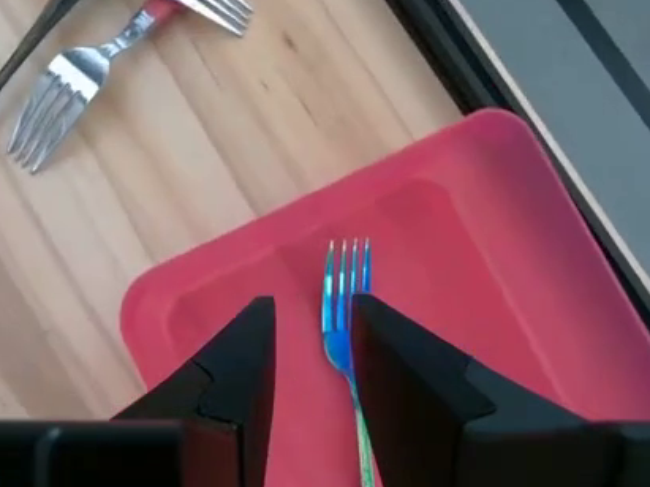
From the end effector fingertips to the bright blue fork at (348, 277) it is 0.16 meters.
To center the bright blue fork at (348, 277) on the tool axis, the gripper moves 0.03 meters to the right and 0.06 meters down.
